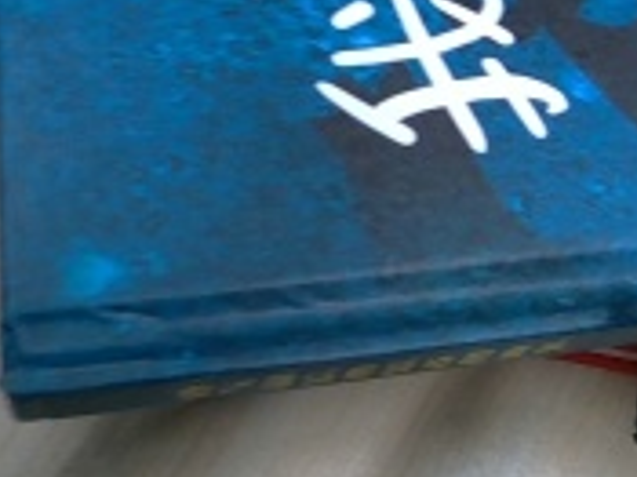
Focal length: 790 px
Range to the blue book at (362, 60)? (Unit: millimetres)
107mm.
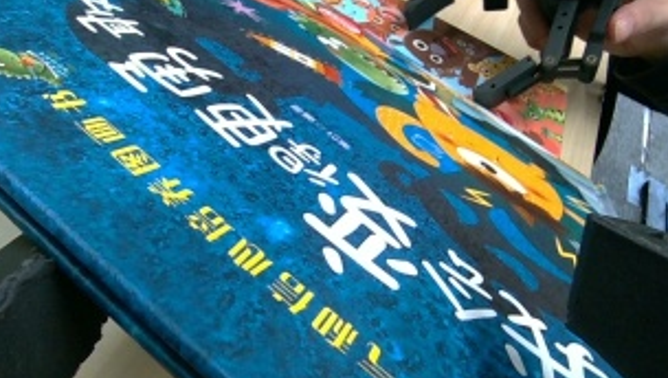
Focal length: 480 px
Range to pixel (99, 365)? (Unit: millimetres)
189mm.
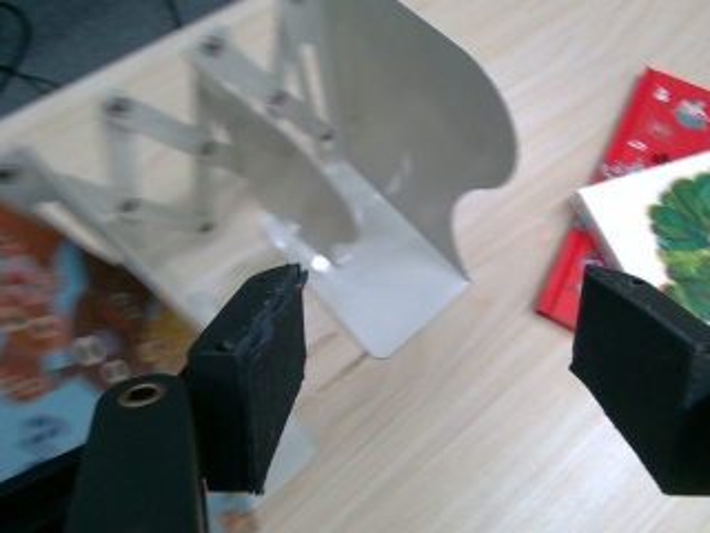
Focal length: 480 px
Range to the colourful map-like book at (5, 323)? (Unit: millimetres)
168mm.
